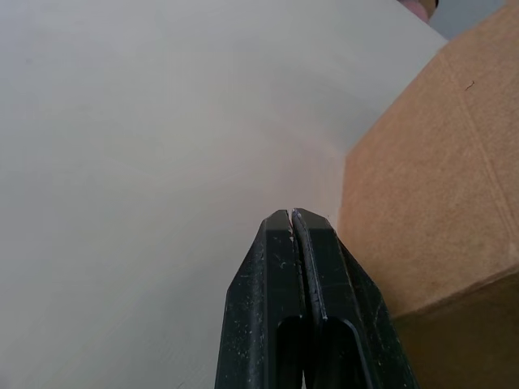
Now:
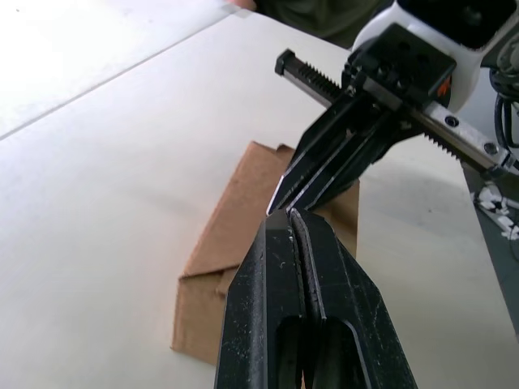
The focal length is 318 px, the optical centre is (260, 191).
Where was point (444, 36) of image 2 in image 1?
out of view
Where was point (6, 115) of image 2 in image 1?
out of view
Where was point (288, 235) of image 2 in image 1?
on the gripper
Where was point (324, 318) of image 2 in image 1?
on the gripper
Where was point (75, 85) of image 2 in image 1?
out of view
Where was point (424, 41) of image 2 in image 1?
out of view
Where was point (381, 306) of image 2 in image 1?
on the gripper
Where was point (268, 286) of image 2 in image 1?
on the gripper
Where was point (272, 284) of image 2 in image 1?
on the gripper
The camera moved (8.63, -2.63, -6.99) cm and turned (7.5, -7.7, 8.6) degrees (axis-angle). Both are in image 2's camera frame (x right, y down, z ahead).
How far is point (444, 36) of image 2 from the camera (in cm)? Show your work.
Match in image 1: out of view, so can't triangulate
Depth ≈ 14.5 cm
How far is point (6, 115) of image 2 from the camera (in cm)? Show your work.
Match in image 1: out of view, so can't triangulate
Depth ≈ 23.6 cm
